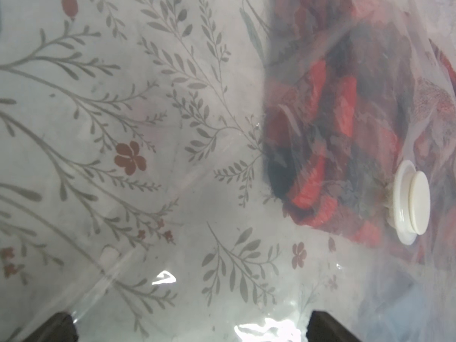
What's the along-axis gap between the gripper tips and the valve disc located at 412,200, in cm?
Roughly 7.6 cm.
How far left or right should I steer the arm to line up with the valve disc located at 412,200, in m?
Close to 0.137 m right.
